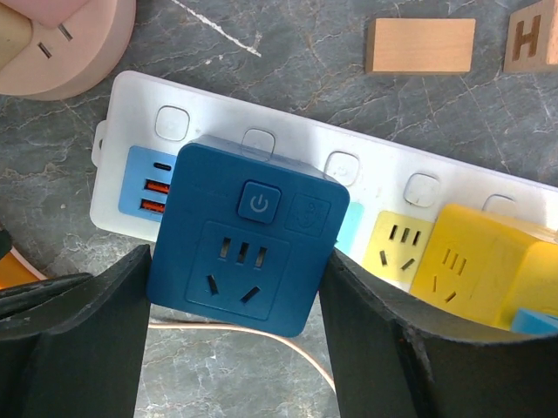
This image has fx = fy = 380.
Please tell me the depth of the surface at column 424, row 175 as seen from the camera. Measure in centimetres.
19.0 cm.
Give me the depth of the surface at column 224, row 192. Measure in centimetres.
Its depth is about 12.2 cm.
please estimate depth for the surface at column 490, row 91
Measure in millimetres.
The depth is 217 mm.
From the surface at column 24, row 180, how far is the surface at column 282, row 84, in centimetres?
Roughly 15.4 cm in a straight line.
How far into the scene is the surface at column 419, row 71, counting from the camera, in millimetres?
I'd say 198 mm.
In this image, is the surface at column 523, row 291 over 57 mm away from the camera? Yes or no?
Yes.
